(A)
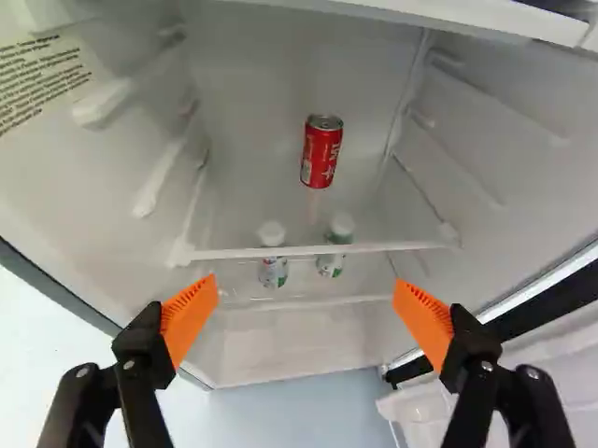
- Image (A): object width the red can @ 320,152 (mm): 55
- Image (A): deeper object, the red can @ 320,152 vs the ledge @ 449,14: red can
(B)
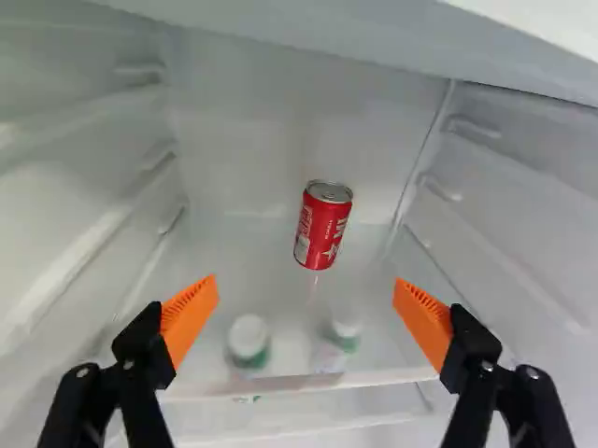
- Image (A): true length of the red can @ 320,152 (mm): 112
